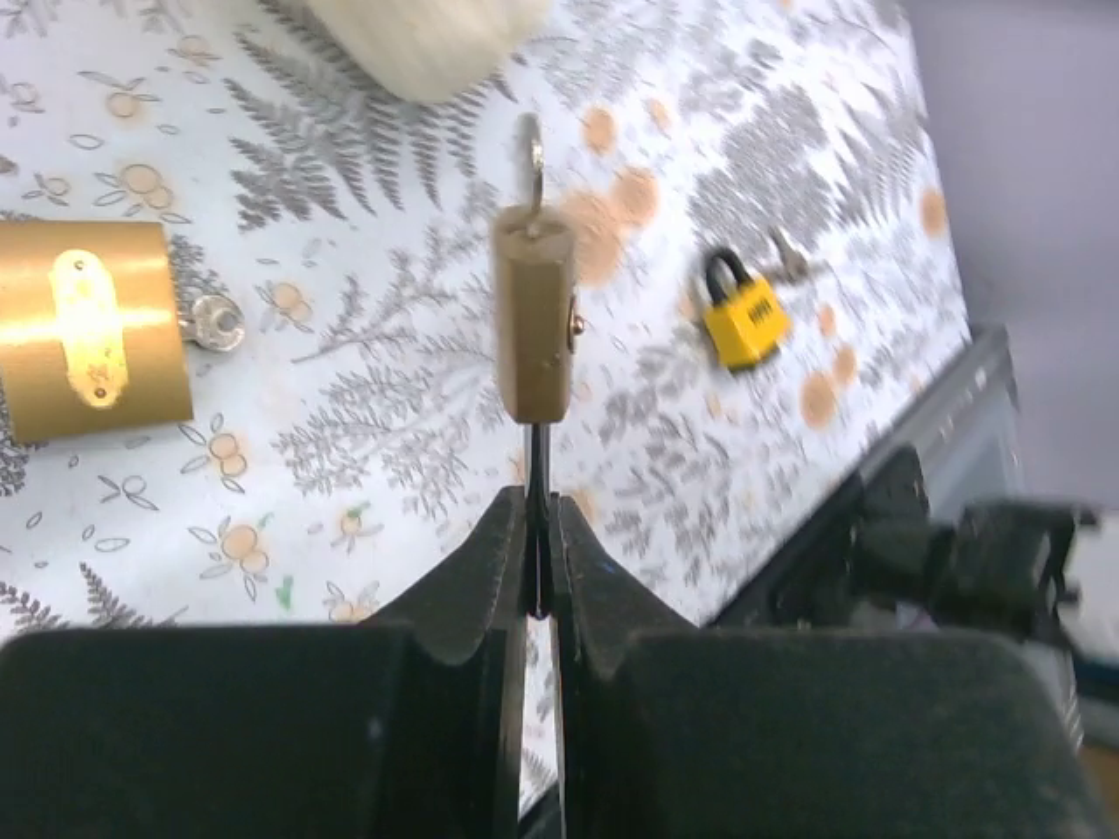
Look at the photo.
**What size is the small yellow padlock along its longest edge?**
6.6 cm

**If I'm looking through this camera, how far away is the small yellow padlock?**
37.9 cm

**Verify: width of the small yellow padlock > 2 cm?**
yes

